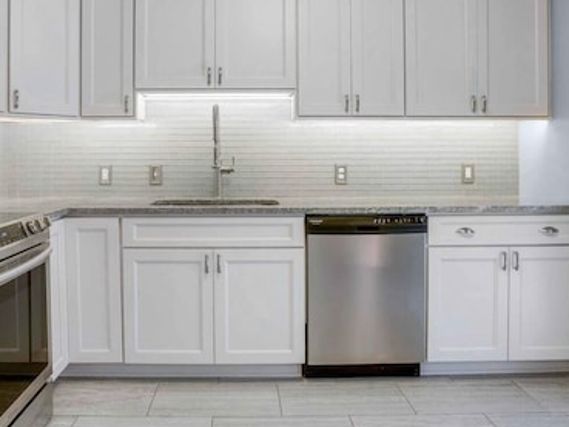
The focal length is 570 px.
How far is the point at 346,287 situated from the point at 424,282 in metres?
0.41

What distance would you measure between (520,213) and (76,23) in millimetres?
2603

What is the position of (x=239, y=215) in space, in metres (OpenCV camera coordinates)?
(-0.23, 0.00, 2.91)

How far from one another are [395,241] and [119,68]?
1775mm

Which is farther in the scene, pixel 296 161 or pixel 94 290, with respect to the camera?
pixel 296 161

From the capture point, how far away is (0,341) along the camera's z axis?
6.55ft

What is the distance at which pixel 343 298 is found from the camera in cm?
298

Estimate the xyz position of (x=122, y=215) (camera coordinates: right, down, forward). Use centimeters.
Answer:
(-83, 1, 287)

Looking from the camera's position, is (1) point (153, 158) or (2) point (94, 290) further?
(1) point (153, 158)

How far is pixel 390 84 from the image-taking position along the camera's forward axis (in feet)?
10.6

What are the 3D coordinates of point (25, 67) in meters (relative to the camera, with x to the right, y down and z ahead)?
(-1.36, -0.77, 2.84)

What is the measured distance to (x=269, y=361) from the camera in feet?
9.82

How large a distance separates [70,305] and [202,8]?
1.77 metres

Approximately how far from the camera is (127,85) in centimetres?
311

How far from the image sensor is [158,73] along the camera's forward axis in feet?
10.2

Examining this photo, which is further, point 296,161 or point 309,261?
point 296,161

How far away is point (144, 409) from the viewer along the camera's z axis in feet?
8.81

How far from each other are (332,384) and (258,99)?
168 cm

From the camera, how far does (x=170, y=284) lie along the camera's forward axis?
292cm

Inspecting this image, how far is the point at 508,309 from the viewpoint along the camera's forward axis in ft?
10.1

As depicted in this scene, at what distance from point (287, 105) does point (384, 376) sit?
1.64 m
